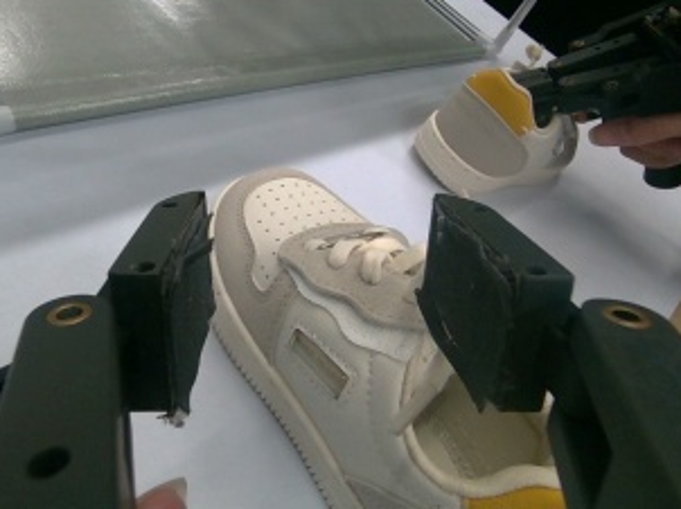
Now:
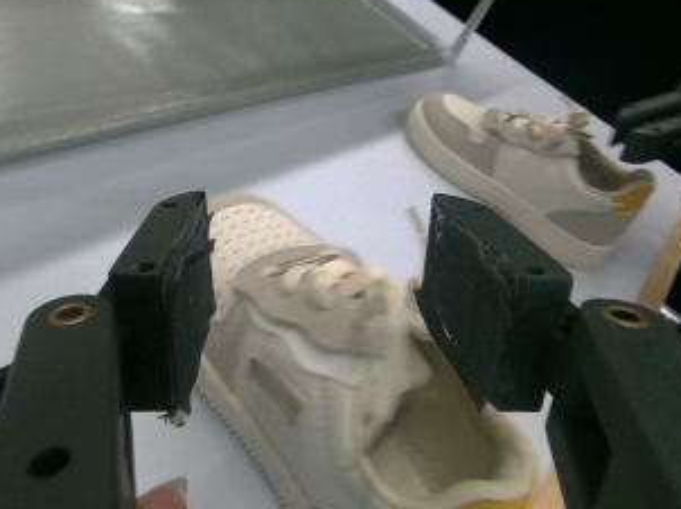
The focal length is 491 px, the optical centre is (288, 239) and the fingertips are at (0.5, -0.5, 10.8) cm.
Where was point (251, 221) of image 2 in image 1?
[295, 195]
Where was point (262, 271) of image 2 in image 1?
[309, 244]
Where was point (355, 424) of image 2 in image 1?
[405, 399]
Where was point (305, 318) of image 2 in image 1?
[355, 292]
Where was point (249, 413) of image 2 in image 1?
[288, 387]
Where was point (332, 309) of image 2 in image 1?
[383, 284]
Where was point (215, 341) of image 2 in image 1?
[256, 311]
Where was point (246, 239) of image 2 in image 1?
[291, 213]
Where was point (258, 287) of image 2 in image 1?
[305, 259]
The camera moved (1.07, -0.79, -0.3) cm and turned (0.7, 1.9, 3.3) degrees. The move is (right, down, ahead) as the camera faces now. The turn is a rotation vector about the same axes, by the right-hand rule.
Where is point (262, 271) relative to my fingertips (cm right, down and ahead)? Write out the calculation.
Match in image 1: (309, 244)
Lens distortion: small
Without the rotation = (309, 244) rotated by (-0.7, -1.9, -3.3) degrees = (293, 249)
Shift in x = 293 - 262 = 31 px
Pixels from centre = 293 - 288 = 5 px
Depth = (focal length * move right - pixels from centre * move ahead) / shift = (491 * 1.07 - 5 * (-0.3)) / 31 = (525.37 - (-1.5)) / 31 = 526.87 / 31 = 17.0 cm
Right of the camera = (x - centre x) * depth / focal length = (262 - 288) * 17.0 / 491 = -0.9 cm
Down from the camera = (y - centre y) * depth / focal length = (271 - 239) * 17.0 / 491 = 1.1 cm
Offset = (right, down, depth) - fingertips = (-0.9, 1.1, 17.0) - (0.5, -0.5, 10.8) = (-1.4, 1.6, 6.2) cm
Between the fingers? no
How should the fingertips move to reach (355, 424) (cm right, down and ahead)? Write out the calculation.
Match in image 1: (405, 399)
Lens distortion: small
Without the rotation = (405, 399) rotated by (-0.7, -1.9, -3.3) degrees = (397, 398)
Shift in x = 397 - 355 = 42 px
Pixels from centre = 397 - 288 = 109 px
Depth = (focal length * move right - pixels from centre * move ahead) / shift = (491 * 1.07 - 109 * (-0.3)) / 42 = (525.37 - (-32.7)) / 42 = 558.07 / 42 = 13.3 cm
Right of the camera = (x - centre x) * depth / focal length = (355 - 288) * 13.3 / 491 = 1.8 cm
Down from the camera = (y - centre y) * depth / focal length = (424 - 239) * 13.3 / 491 = 5.0 cm
Offset = (right, down, depth) - fingertips = (1.8, 5.0, 13.3) - (0.5, -0.5, 10.8) = (1.3, 5.5, 2.5) cm
Between the fingers? no
